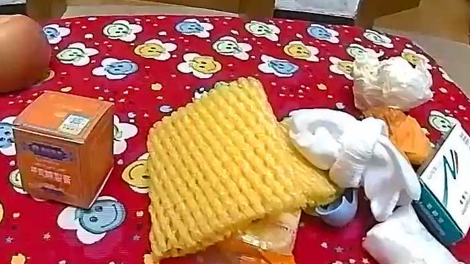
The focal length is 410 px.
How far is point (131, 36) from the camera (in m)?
0.394
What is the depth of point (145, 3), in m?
1.756
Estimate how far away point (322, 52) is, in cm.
40.1
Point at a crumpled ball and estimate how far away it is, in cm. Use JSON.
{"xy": [392, 81], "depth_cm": 28.3}
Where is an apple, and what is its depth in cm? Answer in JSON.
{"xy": [4, 50], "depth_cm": 29.0}
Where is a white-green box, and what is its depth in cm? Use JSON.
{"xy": [452, 186], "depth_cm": 23.2}
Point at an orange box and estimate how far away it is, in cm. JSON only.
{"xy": [64, 145], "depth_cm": 20.3}
